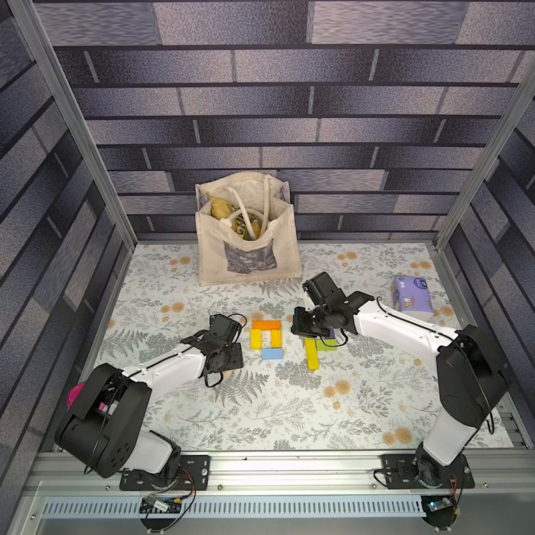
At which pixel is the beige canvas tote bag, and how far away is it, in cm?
(247, 225), 97.4 cm
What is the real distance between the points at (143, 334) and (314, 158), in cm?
76.1
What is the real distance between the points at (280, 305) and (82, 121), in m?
0.787
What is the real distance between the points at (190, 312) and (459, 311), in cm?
87.6
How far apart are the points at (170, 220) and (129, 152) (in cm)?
28.4
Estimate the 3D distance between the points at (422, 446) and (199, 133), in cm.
96.9
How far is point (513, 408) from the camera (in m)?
0.899
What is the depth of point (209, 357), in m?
0.656
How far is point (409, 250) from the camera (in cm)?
122.0
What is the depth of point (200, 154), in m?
1.001
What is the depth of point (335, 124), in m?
0.938
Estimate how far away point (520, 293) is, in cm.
87.3
